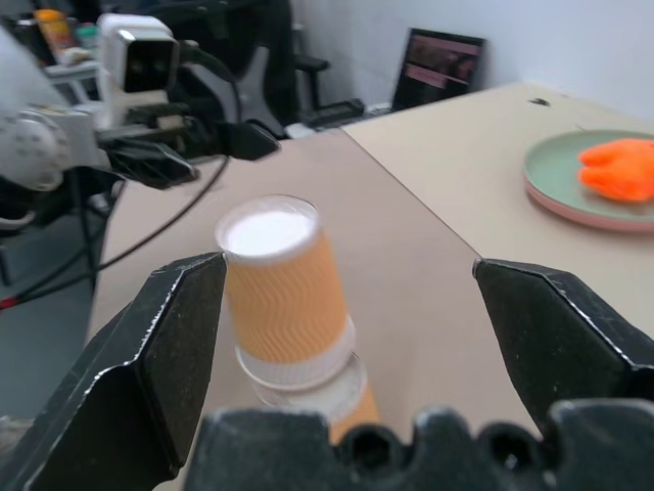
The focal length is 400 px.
* **pixel (549, 406) distance from lens (centimeters):** 7
* **range offset pixel (120, 132) behind pixel (141, 308) (centimeters):** 22
* **range to pixel (408, 184) (centimeters):** 55
* **pixel (127, 129) depth (from camera) (centimeters):** 29
* **depth at pixel (512, 344) (centimeters):** 9
* **sensor-to-pixel (25, 157) distance (centimeters):** 30
